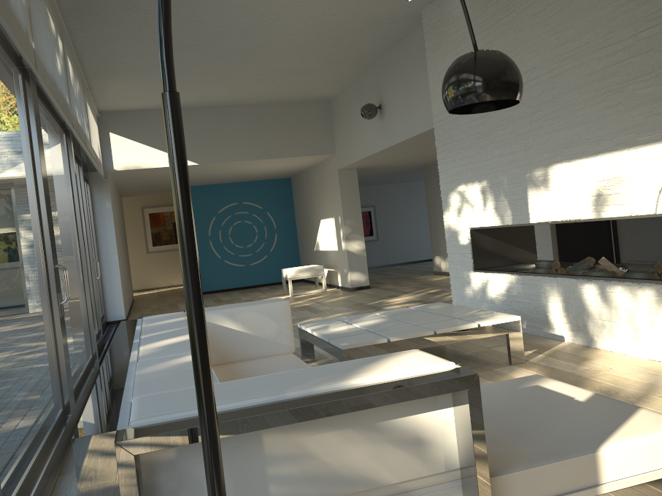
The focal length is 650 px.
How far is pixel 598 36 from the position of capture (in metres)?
3.99

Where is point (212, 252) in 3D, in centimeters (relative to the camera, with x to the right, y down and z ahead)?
(-239, 8, 1314)

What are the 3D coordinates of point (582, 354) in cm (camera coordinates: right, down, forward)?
(166, 70, 425)

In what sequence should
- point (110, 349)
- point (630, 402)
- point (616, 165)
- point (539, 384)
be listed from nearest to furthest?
point (539, 384) → point (110, 349) → point (630, 402) → point (616, 165)

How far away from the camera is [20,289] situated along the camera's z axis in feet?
9.71

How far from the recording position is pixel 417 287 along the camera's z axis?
9.73m

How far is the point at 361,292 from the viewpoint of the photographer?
32.9ft

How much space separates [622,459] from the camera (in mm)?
1648

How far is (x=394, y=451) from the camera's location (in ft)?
4.83

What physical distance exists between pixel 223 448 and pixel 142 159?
866cm

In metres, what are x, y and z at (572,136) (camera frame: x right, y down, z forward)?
(1.65, -0.76, 4.37)

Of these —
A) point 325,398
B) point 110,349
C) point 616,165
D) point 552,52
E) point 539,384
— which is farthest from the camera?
point 552,52

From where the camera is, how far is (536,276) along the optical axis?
16.3 ft

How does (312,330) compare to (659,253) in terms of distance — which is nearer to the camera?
(312,330)

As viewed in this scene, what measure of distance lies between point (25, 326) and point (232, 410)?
2.00 meters

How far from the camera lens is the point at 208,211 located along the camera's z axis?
43.1 ft

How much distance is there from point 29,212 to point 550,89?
11.3 ft

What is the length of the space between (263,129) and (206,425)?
30.7 feet

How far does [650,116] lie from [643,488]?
2.64 metres

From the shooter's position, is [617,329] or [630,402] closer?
[630,402]

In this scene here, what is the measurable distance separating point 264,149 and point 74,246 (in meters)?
5.01

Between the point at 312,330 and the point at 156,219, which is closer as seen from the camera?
the point at 312,330

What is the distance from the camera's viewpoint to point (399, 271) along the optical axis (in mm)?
13369
